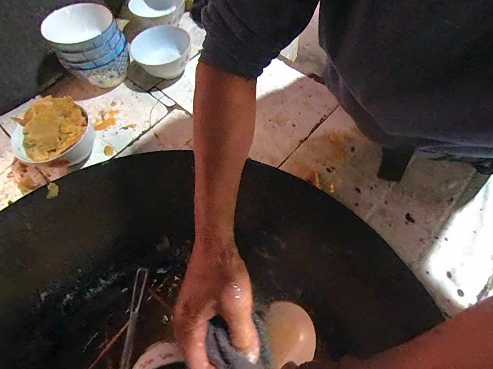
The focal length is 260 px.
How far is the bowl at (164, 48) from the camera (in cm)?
55.7
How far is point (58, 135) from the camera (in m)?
0.425
